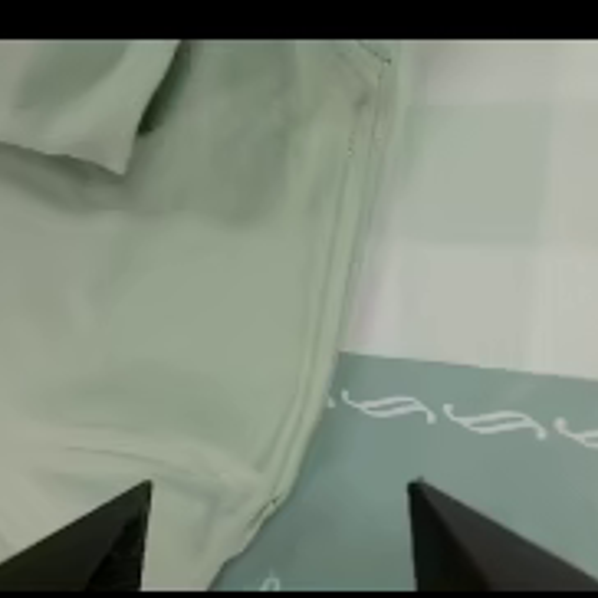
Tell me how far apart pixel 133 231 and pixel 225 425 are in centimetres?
8.6

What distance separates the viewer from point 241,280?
0.920 feet

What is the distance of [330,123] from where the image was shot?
0.818ft

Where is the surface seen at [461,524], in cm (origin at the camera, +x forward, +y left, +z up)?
(16.2, -3.5, -4.9)

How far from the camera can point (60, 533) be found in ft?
0.50

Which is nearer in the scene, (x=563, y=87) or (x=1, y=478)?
(x=563, y=87)

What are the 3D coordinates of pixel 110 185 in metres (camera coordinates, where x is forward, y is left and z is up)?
(0.288, 0.072, 0.043)

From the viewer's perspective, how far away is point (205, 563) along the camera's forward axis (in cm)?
33.4

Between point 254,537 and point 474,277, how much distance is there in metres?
0.15

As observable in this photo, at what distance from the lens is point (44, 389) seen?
33.7 cm

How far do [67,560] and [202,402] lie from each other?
16.9 cm

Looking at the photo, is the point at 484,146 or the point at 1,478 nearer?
the point at 484,146

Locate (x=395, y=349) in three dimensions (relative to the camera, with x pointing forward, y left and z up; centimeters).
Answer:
(26.9, -3.4, -1.8)

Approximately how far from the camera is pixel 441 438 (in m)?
0.27

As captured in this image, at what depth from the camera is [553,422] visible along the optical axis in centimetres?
25.8

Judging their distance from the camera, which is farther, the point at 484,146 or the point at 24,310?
the point at 24,310

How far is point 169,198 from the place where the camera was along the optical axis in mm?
280

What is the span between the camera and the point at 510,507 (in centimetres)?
27.4

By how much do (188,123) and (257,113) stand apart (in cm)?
2.7

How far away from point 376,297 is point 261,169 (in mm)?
59

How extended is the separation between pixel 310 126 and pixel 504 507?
0.15m
